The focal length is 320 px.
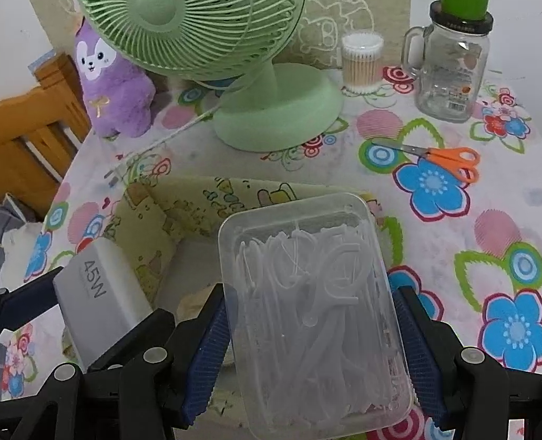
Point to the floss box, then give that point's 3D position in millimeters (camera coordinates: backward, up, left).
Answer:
[312, 323], at (-110, -37, -14)

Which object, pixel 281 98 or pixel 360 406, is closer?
pixel 360 406

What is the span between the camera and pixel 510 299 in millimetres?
222

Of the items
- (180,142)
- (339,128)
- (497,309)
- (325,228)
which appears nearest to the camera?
(325,228)

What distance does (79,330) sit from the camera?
0.13m

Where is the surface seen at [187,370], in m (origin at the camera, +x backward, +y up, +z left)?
(-0.075, -0.038, 0.022)

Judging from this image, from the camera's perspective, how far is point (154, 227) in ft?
0.92

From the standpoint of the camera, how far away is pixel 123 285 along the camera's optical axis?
142 mm

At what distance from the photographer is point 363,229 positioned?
0.12 meters

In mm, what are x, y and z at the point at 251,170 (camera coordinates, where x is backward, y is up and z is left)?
(-368, 56, 23)

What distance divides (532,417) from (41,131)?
81.2cm

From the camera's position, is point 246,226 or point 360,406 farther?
point 246,226

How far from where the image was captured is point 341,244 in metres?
0.12

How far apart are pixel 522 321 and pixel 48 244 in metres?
0.57

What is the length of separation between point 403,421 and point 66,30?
692mm

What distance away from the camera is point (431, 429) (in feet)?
0.62

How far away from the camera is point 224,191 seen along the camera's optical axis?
237mm

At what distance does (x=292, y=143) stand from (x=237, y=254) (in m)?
0.26
